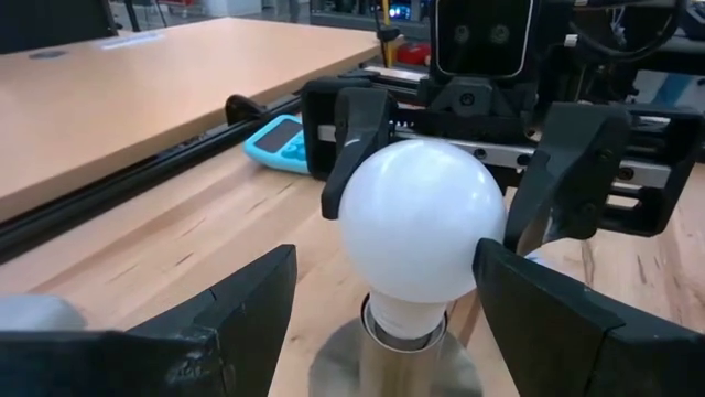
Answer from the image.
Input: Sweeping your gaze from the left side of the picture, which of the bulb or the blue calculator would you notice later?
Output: the bulb
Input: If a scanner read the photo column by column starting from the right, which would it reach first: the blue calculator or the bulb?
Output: the bulb
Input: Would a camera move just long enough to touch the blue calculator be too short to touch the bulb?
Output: no
